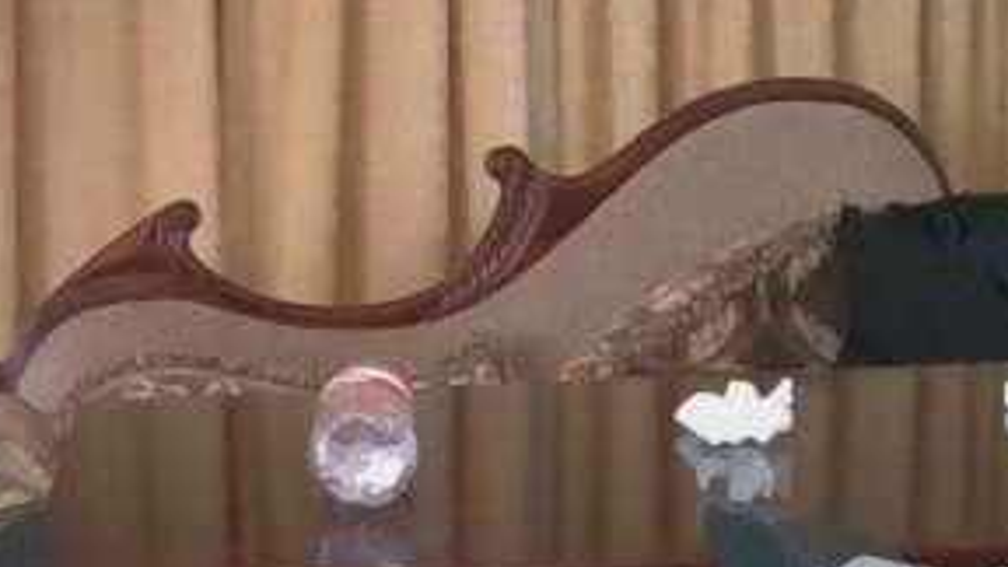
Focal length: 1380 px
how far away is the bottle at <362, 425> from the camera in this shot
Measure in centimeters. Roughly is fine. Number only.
82
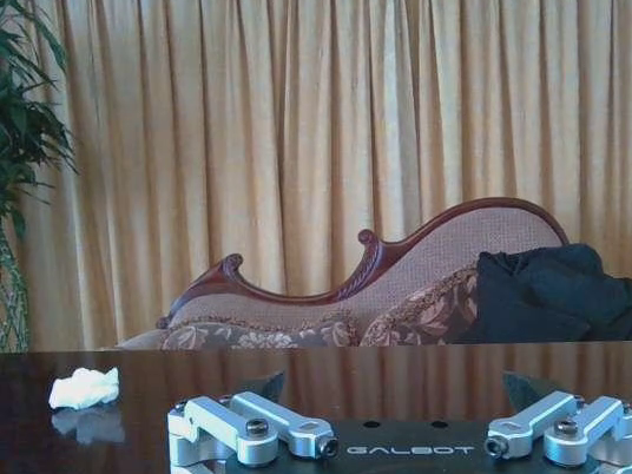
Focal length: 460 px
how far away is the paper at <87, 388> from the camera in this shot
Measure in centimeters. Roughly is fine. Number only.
48
